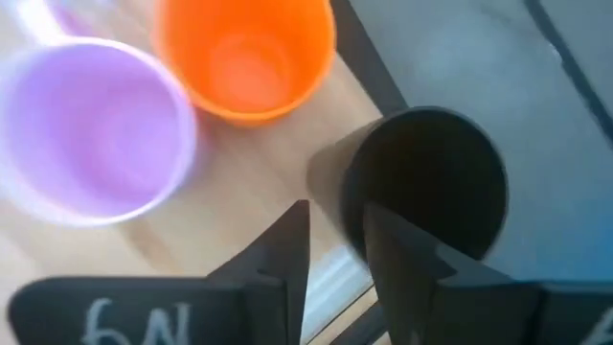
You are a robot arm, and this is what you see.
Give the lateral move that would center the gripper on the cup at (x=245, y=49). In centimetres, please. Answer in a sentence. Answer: I need to move sideways to line up with the cup at (x=245, y=49), and the move is 5.6cm to the left.
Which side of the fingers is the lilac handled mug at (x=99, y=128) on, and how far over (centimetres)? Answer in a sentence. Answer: To line the gripper up with the lilac handled mug at (x=99, y=128), it needs to move 14.2cm to the left.
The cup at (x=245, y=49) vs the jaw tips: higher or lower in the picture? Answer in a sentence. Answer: The cup at (x=245, y=49) is higher in the picture.
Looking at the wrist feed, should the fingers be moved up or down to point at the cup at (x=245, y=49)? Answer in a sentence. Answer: To face the cup at (x=245, y=49) head-on, the arm should shift in its camera frame up.
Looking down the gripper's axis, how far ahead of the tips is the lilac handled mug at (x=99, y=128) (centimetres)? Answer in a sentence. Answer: The approach-axis offset between the TCP and the lilac handled mug at (x=99, y=128) is 9.4cm.
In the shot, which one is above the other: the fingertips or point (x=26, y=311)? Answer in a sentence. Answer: In the shot, the fingertips are above point (x=26, y=311).
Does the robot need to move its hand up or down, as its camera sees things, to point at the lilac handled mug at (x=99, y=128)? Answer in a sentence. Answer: For the fingers to point right at the lilac handled mug at (x=99, y=128), the wrist-cam view says move up.
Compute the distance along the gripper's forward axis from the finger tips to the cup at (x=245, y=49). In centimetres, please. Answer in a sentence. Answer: Depth-wise, along the approach, the cup at (x=245, y=49) lies in front of the fingers by 14.5cm.
